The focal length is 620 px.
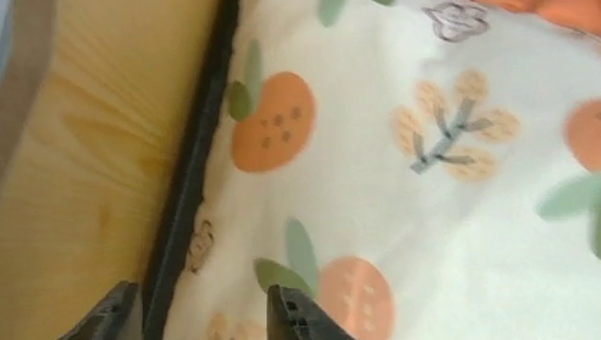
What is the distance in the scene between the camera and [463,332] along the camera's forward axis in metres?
0.192

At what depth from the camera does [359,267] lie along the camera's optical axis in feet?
0.648

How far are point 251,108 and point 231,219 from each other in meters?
0.042

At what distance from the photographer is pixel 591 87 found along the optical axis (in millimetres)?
208

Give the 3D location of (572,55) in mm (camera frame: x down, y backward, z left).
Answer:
(-36, -214, -86)

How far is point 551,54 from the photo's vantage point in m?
0.213

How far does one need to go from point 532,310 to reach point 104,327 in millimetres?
135

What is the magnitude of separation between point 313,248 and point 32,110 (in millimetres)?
107

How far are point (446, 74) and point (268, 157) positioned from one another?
65 millimetres

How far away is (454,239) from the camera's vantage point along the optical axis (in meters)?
0.196

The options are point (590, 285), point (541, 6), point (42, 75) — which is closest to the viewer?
point (42, 75)

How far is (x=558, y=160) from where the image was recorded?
0.200m

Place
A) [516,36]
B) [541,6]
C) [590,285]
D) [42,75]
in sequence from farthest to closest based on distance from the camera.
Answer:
1. [541,6]
2. [516,36]
3. [590,285]
4. [42,75]

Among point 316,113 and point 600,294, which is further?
point 316,113

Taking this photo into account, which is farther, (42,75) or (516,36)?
(516,36)

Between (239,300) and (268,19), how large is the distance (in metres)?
0.106

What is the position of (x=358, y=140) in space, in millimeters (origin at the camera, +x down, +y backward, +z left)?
(-9, -210, -18)

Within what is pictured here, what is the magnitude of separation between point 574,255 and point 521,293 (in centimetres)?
1.9

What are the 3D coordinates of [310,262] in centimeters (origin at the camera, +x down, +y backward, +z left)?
(3.1, -20.4, -0.3)

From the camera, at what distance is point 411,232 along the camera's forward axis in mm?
197

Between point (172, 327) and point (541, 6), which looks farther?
point (541, 6)

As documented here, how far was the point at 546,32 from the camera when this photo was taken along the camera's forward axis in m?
0.221

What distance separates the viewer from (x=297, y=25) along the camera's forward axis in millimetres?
234
